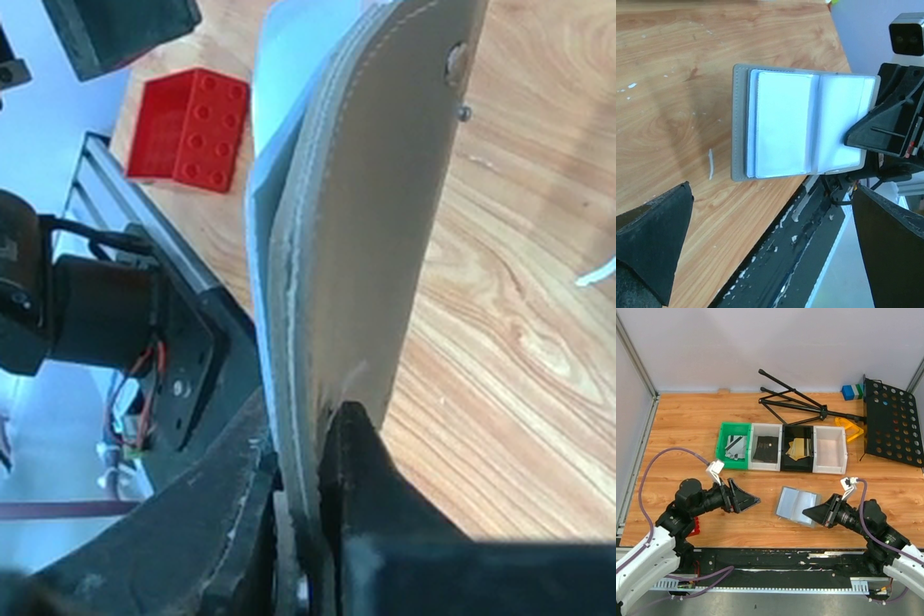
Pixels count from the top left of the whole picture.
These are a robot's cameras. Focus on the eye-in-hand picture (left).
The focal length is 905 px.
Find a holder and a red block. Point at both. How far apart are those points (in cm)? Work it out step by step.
Holder: pixel (379, 200), depth ≈ 13.4 cm
Red block: pixel (190, 131), depth ≈ 49.1 cm
Offset in the image plane ≈ 11.8 cm
Depth offset = 49.1 − 13.4 = 35.7 cm
Total distance = √(offset in the image plane² + depth offset²) = √(11.8² + 35.7²) = 37.6 cm
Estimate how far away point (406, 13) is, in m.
0.13
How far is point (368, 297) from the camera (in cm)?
13.7
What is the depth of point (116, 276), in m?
0.52
